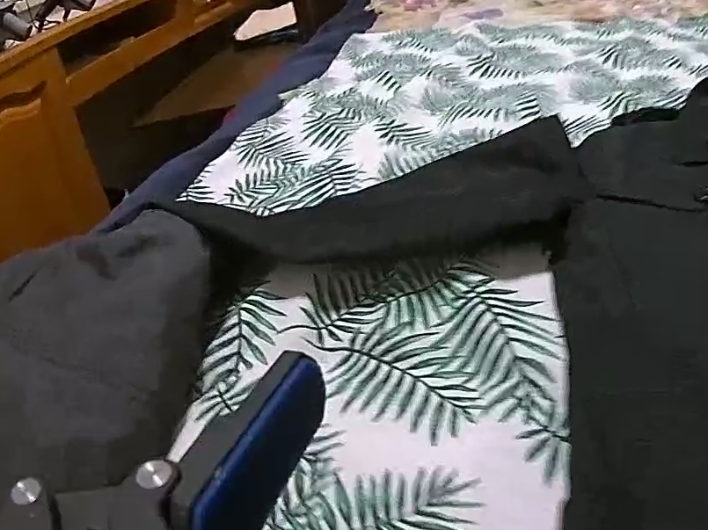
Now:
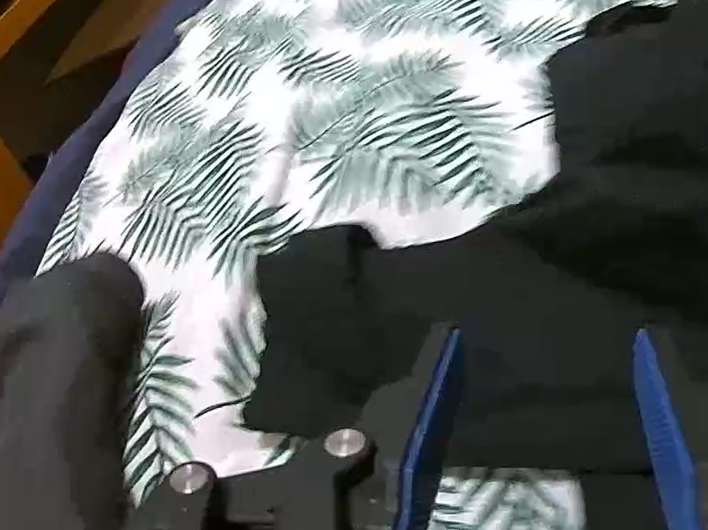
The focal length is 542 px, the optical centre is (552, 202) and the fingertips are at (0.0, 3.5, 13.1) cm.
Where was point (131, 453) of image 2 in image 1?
[214, 349]
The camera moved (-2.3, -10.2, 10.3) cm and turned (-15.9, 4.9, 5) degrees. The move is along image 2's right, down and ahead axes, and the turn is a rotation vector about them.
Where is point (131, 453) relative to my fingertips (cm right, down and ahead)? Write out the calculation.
Same point in image 1: (214, 349)
Lens distortion: too large to triangulate
Depth ≈ 20.5 cm
Right of the camera ≈ -23.1 cm
Down from the camera ≈ 13.8 cm
Offset = (right, down, depth) - fingertips = (-23.1, 13.8, 20.5) - (0.0, 3.5, 13.1) = (-23.1, 10.3, 7.4) cm
Would the fingertips close on that exact spot? no
